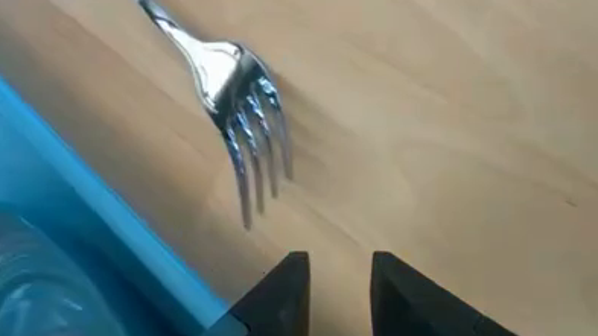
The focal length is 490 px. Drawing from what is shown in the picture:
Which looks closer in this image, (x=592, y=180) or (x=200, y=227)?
(x=592, y=180)

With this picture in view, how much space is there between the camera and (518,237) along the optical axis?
11.3cm

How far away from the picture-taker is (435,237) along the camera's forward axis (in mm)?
124

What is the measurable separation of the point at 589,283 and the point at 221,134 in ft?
0.360

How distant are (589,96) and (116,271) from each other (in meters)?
0.147

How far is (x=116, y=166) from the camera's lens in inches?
7.47

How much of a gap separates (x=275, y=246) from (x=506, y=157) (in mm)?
71

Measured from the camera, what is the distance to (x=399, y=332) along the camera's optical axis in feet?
0.270

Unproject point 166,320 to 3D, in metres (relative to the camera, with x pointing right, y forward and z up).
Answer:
(-0.042, 0.155, -0.049)

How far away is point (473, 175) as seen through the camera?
11.8 centimetres

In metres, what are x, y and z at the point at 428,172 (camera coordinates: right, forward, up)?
(0.032, 0.124, -0.001)

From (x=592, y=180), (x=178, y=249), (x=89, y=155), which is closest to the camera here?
(x=592, y=180)

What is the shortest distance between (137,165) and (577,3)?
5.76 inches

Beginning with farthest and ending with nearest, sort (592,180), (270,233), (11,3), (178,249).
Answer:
(11,3), (178,249), (270,233), (592,180)

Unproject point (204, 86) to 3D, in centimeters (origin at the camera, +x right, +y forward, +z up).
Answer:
(-3.1, 16.3, 2.7)

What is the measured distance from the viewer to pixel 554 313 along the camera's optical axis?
0.110 metres

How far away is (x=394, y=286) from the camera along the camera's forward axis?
8.5 centimetres

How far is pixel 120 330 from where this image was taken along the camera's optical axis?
149mm

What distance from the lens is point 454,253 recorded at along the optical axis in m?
0.122

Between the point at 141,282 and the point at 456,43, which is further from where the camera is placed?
the point at 141,282

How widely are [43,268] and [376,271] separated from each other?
0.475 ft

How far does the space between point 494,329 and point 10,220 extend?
18.2 centimetres

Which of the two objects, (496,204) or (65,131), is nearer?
(496,204)
